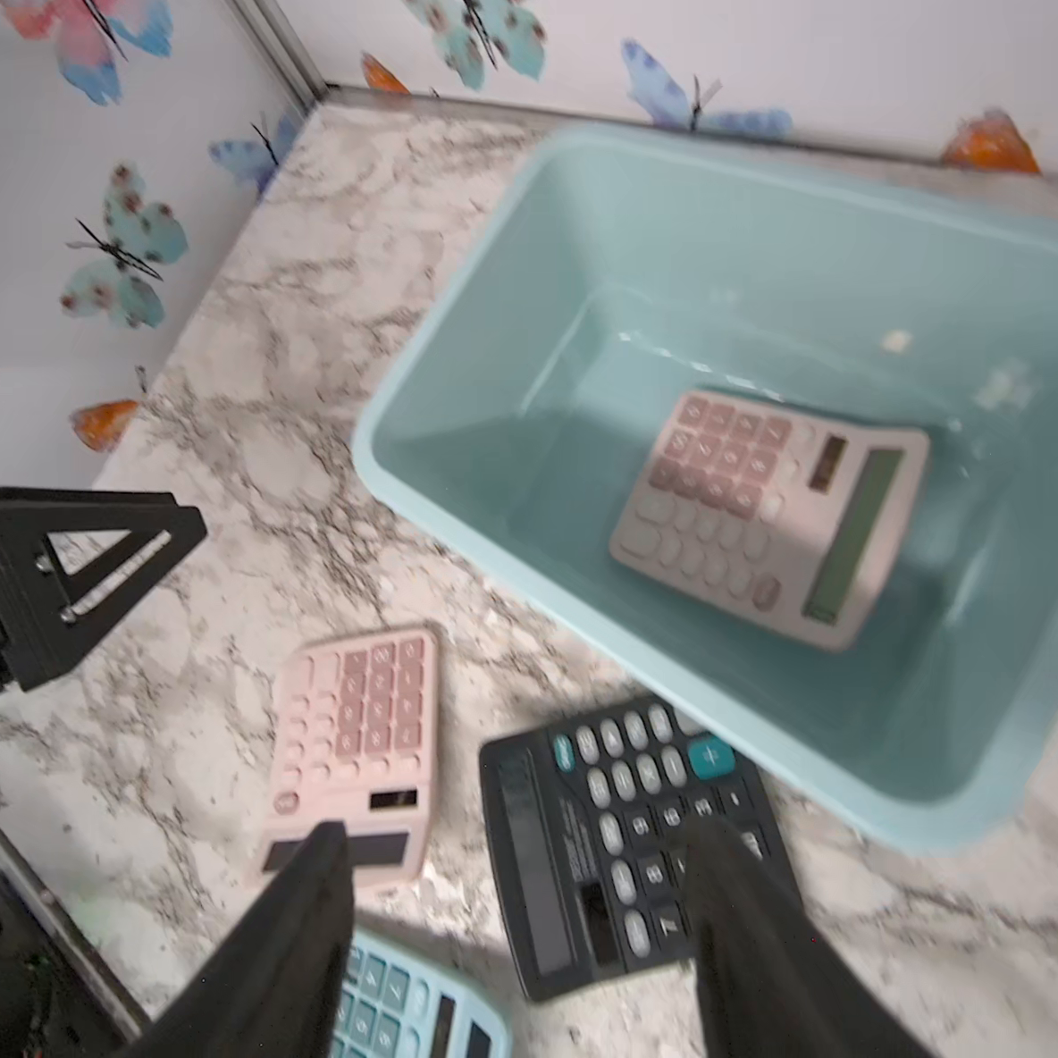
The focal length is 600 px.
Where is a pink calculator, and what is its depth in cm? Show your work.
Location: (770, 514)
Edge pixels: (652, 451), (898, 552)
Size in the image = sqrt((898 - 652)^2 + (552 - 451)^2) = 266 px
True size: about 14.3 cm
Depth = focal length * true size / size in the image = 600 * 14.3 / 266 = 32.3 cm
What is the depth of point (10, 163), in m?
0.49
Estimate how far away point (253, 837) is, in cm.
41.5
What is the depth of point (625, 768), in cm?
32.7
